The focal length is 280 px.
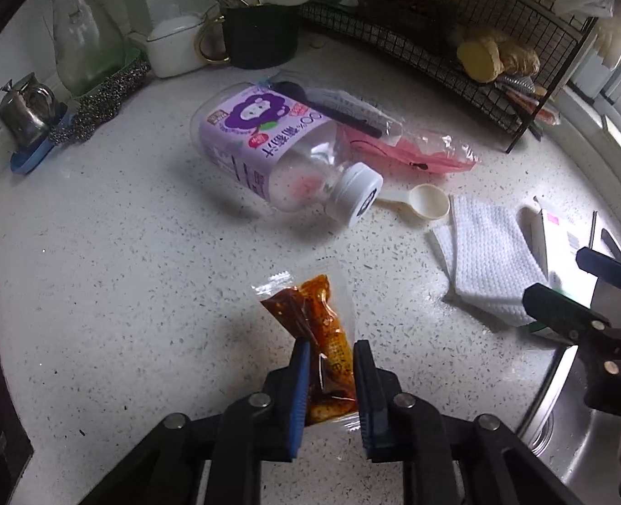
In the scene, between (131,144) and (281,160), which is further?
(131,144)

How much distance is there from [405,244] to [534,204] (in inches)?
6.55

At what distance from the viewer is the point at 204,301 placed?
16.7cm

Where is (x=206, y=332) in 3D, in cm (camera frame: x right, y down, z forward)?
(-6.5, 4.9, 15.9)

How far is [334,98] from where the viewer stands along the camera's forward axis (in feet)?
0.639

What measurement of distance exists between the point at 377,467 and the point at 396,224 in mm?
164

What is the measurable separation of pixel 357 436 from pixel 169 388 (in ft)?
0.392

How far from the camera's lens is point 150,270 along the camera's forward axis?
0.570 feet

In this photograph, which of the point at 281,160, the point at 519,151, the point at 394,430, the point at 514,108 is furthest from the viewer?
the point at 519,151

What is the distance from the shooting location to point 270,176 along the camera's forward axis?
153 mm

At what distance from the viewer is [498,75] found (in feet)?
0.659

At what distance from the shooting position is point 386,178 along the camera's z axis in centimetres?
20.8

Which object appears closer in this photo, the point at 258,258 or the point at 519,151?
the point at 258,258

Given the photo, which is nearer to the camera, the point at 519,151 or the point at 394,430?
the point at 394,430

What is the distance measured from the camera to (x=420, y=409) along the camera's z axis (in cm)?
6.2

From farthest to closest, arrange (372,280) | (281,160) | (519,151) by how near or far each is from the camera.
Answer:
(519,151) → (372,280) → (281,160)

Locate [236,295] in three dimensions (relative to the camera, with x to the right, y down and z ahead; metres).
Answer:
(-0.046, 0.026, 0.169)

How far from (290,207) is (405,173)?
10.2 centimetres

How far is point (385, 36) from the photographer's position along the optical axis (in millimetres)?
253

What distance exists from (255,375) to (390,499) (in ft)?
0.390

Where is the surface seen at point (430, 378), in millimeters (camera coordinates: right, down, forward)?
(74, 78, 149)

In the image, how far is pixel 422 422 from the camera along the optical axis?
5.7 cm

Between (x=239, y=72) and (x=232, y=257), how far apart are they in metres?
0.237
